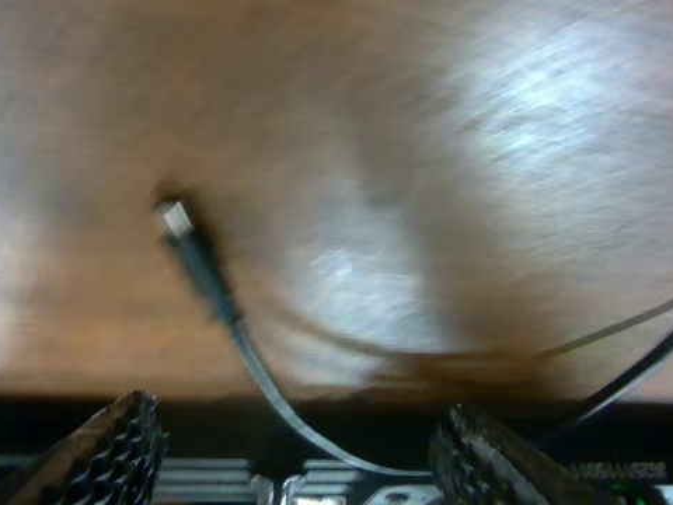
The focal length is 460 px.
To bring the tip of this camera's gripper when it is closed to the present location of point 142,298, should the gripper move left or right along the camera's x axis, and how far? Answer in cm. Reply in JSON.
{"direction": "left", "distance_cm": 4.4}

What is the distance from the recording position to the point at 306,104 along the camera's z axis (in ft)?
0.26

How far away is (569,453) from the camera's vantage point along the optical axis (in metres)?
0.19

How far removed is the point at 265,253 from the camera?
108mm

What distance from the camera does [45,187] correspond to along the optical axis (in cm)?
8.7

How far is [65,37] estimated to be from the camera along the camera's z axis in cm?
6.7

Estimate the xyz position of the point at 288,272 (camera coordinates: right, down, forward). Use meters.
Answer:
(-0.012, 0.005, 0.115)

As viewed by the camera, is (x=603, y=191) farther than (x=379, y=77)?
Yes

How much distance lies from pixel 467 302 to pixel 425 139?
5.9 centimetres

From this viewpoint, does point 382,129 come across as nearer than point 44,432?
Yes

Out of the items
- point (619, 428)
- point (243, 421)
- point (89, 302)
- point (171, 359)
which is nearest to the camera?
point (89, 302)

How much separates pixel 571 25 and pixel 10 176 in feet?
0.34

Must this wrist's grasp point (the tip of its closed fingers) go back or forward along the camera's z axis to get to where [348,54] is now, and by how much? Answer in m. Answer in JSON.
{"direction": "back", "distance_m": 0.021}

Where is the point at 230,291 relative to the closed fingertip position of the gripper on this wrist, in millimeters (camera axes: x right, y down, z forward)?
(-21, -24, 23)

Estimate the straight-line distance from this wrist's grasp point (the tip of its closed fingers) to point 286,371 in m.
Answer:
0.06

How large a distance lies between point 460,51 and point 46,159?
0.254ft

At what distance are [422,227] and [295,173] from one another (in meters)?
0.03

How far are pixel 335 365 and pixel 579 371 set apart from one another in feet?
0.30

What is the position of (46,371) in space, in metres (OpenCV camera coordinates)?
(-0.095, 0.039, 0.142)

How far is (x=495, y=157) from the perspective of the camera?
9.3cm

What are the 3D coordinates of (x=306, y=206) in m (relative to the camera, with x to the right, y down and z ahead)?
(-0.007, -0.010, 0.098)

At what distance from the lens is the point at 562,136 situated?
0.09 metres

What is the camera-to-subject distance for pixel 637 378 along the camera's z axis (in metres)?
0.17

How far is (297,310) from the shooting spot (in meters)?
0.13

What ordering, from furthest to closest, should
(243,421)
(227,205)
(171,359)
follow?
(243,421), (171,359), (227,205)

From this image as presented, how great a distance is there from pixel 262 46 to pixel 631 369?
0.570 ft

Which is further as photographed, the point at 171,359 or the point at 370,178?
the point at 171,359
